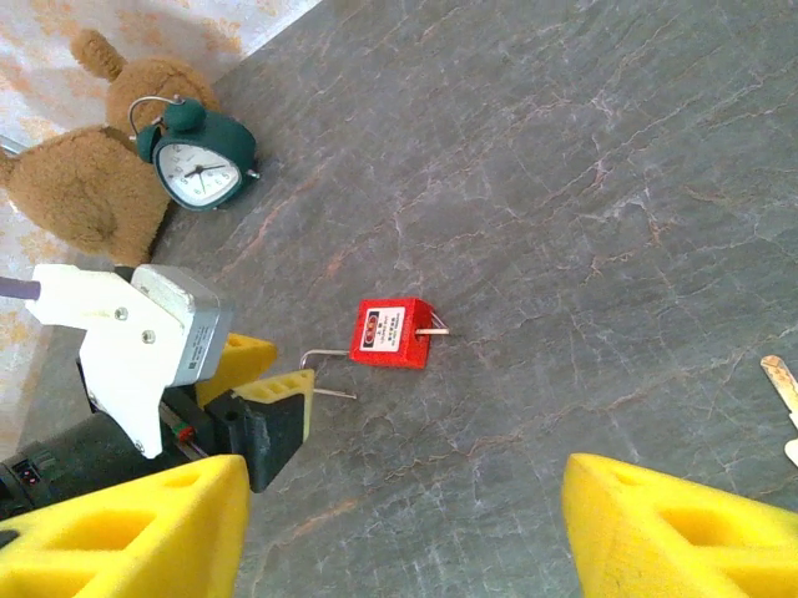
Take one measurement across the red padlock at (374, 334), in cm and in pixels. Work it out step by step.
Physical span ≈ 4.0 cm
Edge pixels: (374, 299), (374, 365)
Apparent span = 365 − 299 = 66 px
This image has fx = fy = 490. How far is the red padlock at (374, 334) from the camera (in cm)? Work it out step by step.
Distance from the camera = focal length × physical span ÷ apparent span = 490 × 4.0 ÷ 66 = 29.7 cm
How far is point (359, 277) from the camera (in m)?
0.347
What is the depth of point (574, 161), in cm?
27.6
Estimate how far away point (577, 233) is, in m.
0.260
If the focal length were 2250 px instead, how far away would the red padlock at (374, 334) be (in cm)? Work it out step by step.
Distance from the camera = focal length × physical span ÷ apparent span = 2250 × 4.0 ÷ 66 = 136.4 cm
